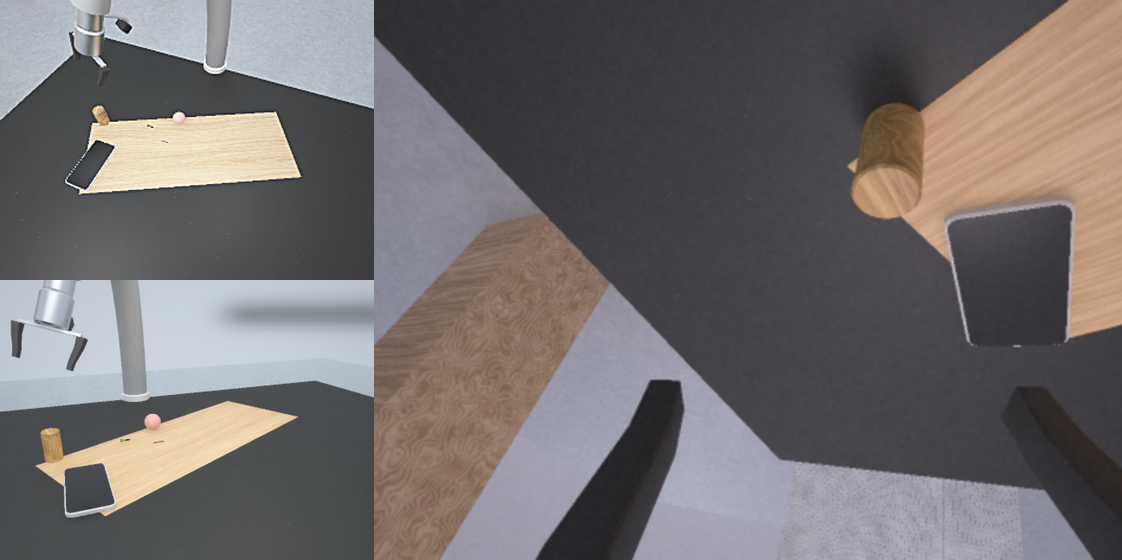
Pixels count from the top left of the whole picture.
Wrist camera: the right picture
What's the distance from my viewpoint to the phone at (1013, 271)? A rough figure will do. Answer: 30 centimeters
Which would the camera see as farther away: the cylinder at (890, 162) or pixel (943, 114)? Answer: pixel (943, 114)
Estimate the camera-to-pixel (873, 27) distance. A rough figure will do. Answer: 22 centimeters
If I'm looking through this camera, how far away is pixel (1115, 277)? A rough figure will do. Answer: 29 centimeters
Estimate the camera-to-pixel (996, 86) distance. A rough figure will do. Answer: 22 centimeters
